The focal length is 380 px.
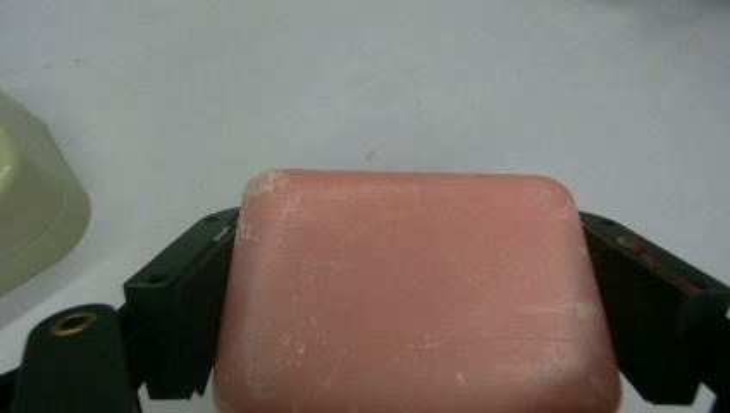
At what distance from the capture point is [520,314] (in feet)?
0.208

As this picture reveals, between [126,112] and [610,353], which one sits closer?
[610,353]

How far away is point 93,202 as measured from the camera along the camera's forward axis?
0.472 feet

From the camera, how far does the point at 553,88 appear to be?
6.86 inches

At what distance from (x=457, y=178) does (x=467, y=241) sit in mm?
13

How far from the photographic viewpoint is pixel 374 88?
0.173 metres

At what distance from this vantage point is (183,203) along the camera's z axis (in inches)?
5.67

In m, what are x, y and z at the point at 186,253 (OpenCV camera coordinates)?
(-0.033, 0.009, 0.069)

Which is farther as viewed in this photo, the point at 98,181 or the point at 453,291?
the point at 98,181

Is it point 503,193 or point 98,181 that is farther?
point 98,181

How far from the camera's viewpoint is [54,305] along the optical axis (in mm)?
125

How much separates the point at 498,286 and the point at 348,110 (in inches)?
4.74

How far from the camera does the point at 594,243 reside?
0.251ft

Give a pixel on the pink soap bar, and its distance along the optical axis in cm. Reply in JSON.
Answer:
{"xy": [417, 291], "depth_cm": 6.4}

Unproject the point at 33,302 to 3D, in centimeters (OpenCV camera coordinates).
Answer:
(-11.3, 3.2, 12.6)

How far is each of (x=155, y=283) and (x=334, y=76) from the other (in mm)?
138

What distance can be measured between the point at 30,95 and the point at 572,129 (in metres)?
0.245

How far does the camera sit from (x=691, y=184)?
150 mm
